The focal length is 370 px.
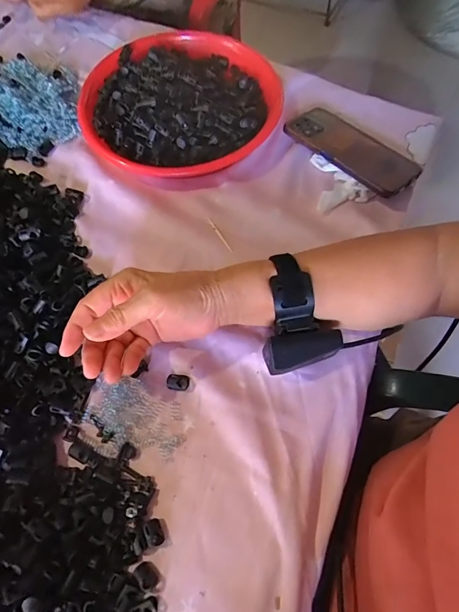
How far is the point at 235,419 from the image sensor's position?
336mm

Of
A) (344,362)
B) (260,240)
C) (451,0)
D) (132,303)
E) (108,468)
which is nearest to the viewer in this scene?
(132,303)

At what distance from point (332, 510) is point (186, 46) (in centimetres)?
59.3

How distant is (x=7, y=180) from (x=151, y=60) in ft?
0.782

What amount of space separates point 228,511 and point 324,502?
8.4 cm

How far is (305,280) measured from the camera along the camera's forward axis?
0.324 m

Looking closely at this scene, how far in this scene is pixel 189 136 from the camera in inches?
17.19

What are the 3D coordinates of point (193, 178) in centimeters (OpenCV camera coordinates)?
(-4.2, -15.0, 43.3)

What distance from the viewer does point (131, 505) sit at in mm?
310

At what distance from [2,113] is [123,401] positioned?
1.302 feet

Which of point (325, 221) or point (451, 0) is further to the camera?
point (451, 0)

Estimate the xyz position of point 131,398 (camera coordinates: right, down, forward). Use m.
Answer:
(-0.092, 0.087, 0.348)

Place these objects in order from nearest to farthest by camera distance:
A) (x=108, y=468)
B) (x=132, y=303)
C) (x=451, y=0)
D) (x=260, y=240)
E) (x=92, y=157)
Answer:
(x=132, y=303)
(x=108, y=468)
(x=260, y=240)
(x=92, y=157)
(x=451, y=0)

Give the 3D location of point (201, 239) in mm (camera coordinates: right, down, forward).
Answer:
(-32, -74, 413)

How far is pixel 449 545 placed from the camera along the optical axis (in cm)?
23.6

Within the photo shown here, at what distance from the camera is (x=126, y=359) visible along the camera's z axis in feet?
1.070

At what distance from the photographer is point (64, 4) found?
53.3cm

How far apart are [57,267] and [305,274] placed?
0.254 m

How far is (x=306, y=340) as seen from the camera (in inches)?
13.05

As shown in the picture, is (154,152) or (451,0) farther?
(451,0)

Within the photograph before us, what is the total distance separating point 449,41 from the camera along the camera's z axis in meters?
1.270

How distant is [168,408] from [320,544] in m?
0.176

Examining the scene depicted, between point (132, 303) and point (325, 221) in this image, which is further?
point (325, 221)
